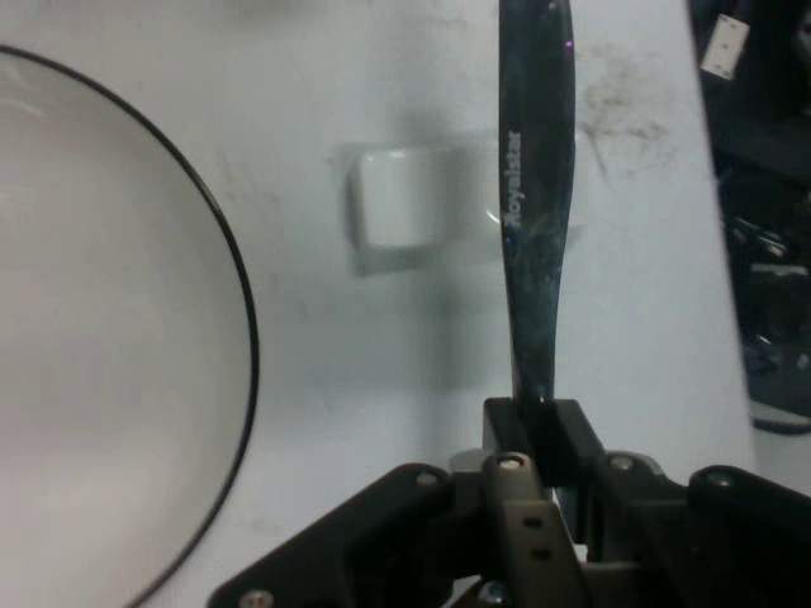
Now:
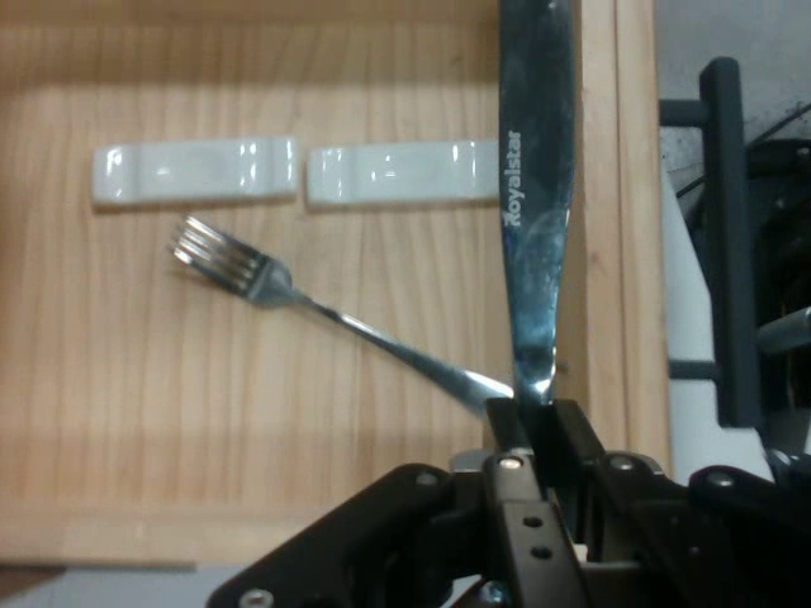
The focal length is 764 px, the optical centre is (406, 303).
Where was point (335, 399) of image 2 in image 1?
out of view
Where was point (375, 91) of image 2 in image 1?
out of view
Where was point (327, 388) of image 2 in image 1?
out of view
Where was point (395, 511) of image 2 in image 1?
on the gripper
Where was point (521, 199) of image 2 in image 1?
moved
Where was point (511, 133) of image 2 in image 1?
moved
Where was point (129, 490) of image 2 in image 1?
out of view
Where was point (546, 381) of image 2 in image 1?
moved
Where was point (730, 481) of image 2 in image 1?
on the gripper
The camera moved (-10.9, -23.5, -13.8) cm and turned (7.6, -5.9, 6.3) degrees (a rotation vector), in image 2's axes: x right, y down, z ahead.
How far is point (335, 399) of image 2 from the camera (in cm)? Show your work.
Same point in image 1: out of view, so can't triangulate
Estimated depth: about 41.9 cm
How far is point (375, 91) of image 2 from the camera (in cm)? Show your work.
Same point in image 1: out of view, so can't triangulate
Estimated depth: about 44.6 cm
